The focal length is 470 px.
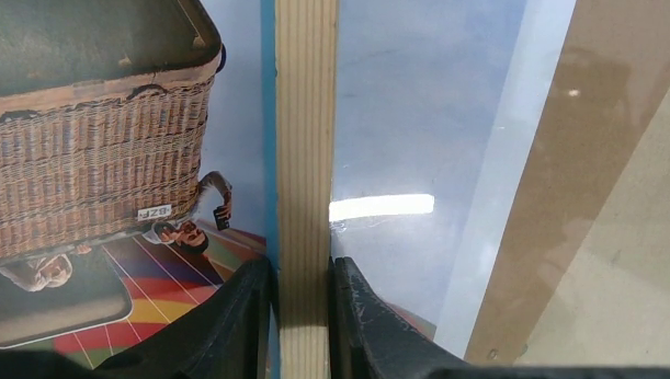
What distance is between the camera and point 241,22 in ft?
0.40

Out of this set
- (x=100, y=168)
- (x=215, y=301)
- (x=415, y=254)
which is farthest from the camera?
(x=415, y=254)

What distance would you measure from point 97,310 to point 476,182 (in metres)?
0.13

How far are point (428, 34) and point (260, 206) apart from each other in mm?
71

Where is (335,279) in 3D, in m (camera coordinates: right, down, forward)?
(0.000, 0.025, 0.128)

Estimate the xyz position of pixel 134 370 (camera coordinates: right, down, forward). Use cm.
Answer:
(-2.8, 2.5, 6.4)

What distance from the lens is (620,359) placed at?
9.04 inches

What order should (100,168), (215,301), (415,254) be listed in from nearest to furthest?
(215,301) → (100,168) → (415,254)

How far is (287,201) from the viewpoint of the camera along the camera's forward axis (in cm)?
12.6

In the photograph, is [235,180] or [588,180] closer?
[235,180]

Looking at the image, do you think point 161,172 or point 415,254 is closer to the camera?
point 161,172

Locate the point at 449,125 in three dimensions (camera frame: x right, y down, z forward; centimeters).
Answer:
(3.6, -2.0, 15.0)

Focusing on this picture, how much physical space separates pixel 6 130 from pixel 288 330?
9.2 centimetres

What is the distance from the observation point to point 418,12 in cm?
13.3

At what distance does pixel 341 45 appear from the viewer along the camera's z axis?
5.15 inches

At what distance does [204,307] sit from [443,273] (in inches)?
3.91

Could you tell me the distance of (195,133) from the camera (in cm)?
12.9

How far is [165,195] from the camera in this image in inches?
5.23

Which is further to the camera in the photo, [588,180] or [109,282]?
[588,180]

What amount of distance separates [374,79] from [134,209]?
0.08 m

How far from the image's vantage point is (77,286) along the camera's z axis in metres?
0.14

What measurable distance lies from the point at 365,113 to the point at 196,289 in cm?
7.6

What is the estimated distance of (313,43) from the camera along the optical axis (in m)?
0.11
